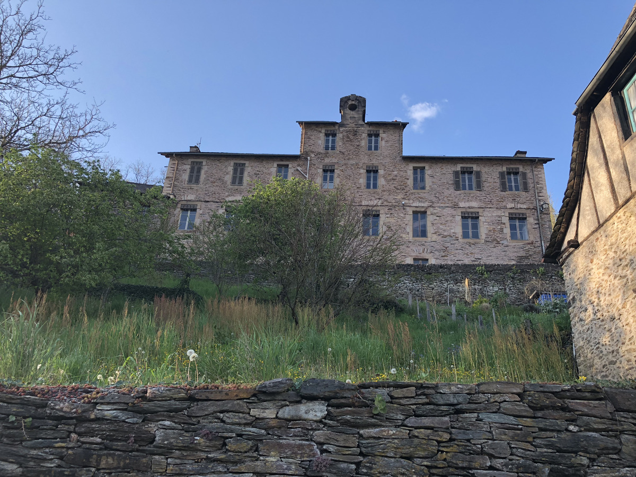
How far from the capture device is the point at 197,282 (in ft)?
53.1

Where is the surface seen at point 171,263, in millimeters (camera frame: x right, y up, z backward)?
(-6380, -1077, -17594)

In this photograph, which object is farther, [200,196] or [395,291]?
[200,196]

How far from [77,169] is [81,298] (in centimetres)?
352

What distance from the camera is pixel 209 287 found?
1541 centimetres

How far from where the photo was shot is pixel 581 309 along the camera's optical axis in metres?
6.48

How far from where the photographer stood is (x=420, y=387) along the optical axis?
4.82m

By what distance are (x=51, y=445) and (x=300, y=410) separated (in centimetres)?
281

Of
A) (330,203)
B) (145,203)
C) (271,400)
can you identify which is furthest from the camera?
(145,203)

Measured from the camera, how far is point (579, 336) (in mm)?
6465

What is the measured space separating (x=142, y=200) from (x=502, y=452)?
37.1 ft

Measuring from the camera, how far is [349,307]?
9242mm

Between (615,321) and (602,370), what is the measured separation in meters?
0.74

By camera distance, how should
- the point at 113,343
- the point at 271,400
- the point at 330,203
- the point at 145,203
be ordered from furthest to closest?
the point at 145,203
the point at 330,203
the point at 113,343
the point at 271,400

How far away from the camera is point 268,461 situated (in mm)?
4387

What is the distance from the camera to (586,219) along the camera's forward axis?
6477mm

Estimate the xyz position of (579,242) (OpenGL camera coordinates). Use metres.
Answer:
(4.31, -0.07, -6.65)

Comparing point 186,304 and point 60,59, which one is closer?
point 186,304

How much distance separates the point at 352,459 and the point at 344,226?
5953 millimetres

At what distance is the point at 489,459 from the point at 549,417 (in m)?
0.88

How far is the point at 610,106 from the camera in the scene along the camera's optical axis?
6.03 m

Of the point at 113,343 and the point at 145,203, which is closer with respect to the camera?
the point at 113,343

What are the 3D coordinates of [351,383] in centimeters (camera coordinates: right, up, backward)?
(40, -174, -482)
